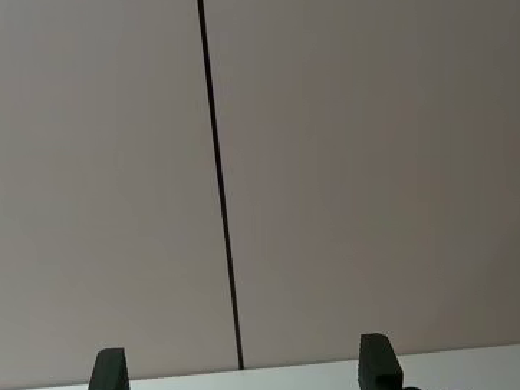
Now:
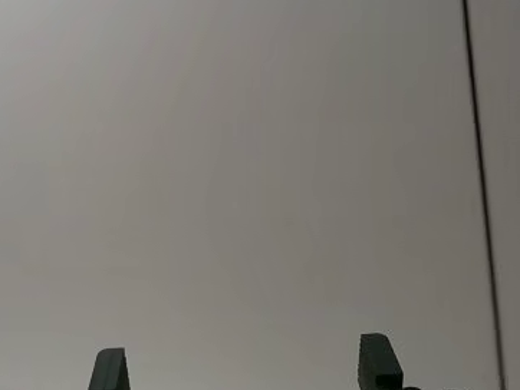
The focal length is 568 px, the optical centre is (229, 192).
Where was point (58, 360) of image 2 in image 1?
out of view
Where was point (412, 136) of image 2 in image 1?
[147, 62]
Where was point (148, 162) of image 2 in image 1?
out of view
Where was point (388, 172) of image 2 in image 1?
[122, 102]
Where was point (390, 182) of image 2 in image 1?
[124, 113]
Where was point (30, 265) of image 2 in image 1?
out of view
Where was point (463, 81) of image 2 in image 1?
[198, 1]
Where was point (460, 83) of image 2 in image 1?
[195, 4]
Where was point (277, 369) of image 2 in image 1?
[7, 333]
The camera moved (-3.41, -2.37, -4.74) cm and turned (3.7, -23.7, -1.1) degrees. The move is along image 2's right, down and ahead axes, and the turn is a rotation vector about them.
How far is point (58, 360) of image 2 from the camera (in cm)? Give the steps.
Same point in image 1: out of view, so can't triangulate
Estimated depth: about 70.3 cm
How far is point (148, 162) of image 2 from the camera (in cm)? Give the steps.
Same point in image 1: out of view, so can't triangulate
Estimated depth: about 57.2 cm
